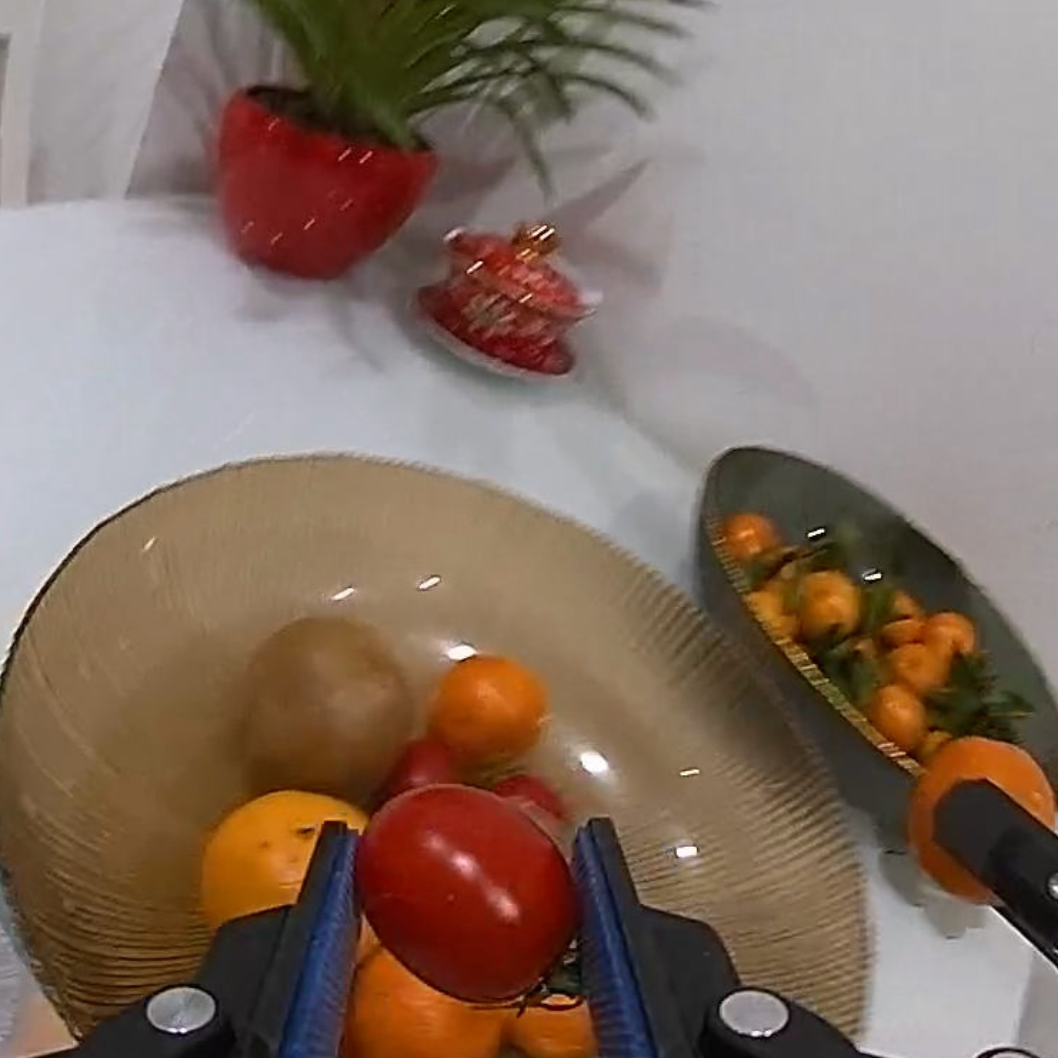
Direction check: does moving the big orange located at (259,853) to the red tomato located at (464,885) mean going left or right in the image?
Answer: right
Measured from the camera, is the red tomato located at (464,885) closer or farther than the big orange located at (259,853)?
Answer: closer
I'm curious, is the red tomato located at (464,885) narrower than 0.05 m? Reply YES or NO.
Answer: YES.
